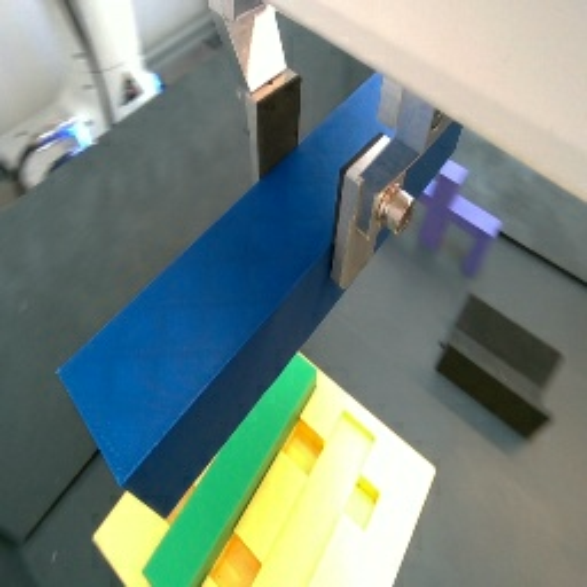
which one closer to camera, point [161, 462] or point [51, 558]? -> point [161, 462]
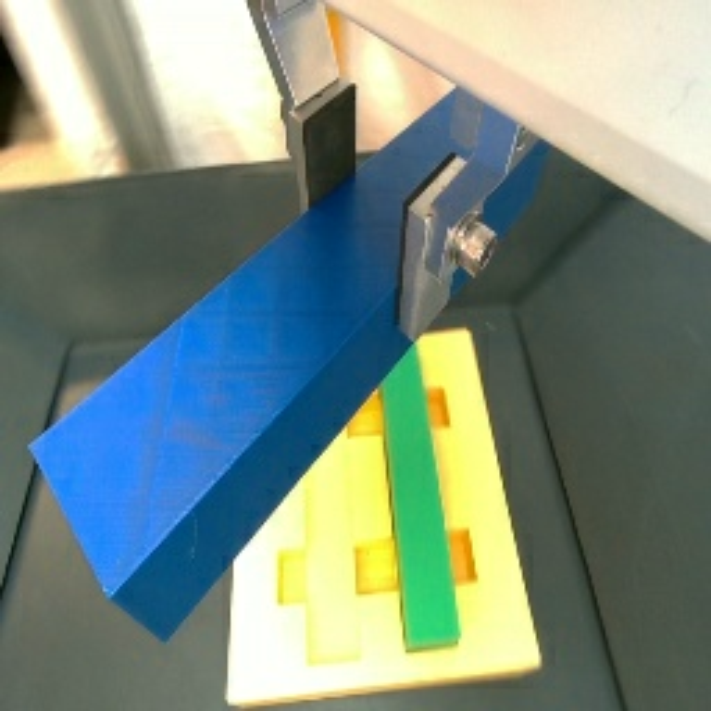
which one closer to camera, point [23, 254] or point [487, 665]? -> point [487, 665]
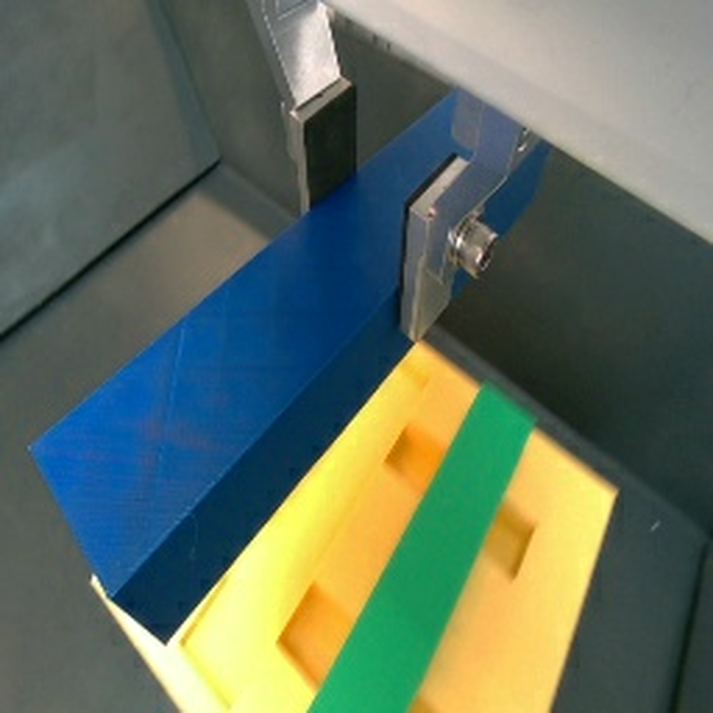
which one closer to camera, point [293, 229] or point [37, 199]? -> point [293, 229]
